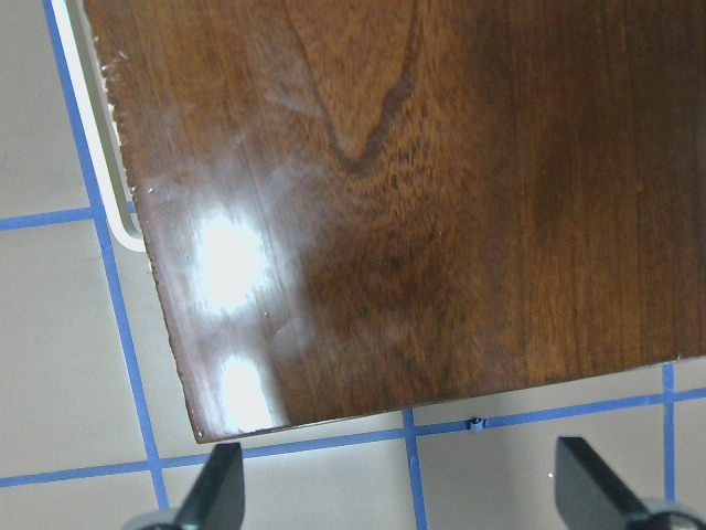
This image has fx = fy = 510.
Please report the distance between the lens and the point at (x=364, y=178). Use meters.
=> About 0.225 m
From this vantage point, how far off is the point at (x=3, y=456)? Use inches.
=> About 18.7 in
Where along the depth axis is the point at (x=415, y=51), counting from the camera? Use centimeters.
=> About 21.5 cm
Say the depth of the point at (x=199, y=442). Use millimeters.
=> About 249 mm
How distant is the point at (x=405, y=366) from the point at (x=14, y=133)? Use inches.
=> About 15.4 in
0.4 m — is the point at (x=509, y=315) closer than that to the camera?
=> Yes
